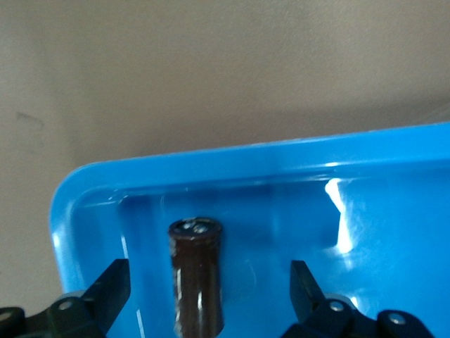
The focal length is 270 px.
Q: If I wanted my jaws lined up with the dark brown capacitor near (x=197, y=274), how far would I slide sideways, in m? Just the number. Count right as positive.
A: -0.005
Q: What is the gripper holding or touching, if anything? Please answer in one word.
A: Nothing
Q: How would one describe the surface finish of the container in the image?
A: The container has a smooth, glossy finish with bright reflections.
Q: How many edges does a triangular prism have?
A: A triangular prism has nine edges.
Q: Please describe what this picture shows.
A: The picture shows a dark brown cylindrical object inside a glossy blue tray on a beige surface, with two black gripper fingers at the lower edge of the view.
